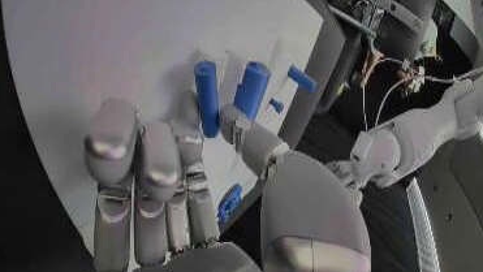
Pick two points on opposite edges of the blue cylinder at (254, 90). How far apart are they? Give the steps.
Physical size: about 2.5 cm
Edges: (238, 85), (264, 94)
Size in the image = sqrt((264 - 238)^2 + (94 - 85)^2) = 28 px
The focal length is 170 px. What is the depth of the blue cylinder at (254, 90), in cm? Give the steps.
Depth = focal length * physical size / size in the image = 170 * 2.5 / 28 = 15.2 cm
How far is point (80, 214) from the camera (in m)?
0.109
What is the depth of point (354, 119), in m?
2.215
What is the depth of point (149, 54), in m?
0.095
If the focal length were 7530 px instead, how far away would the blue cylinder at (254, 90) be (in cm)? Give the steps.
Depth = focal length * physical size / size in the image = 7530 * 2.5 / 28 = 672.3 cm
